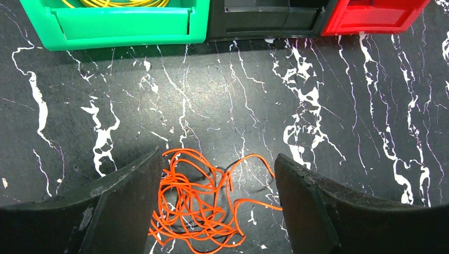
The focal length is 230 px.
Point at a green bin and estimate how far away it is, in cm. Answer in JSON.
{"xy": [83, 27], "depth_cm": 15.8}
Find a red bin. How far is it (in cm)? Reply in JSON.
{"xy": [368, 16], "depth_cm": 23.2}
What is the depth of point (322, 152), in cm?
26.5
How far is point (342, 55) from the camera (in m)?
0.275
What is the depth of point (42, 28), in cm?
15.0
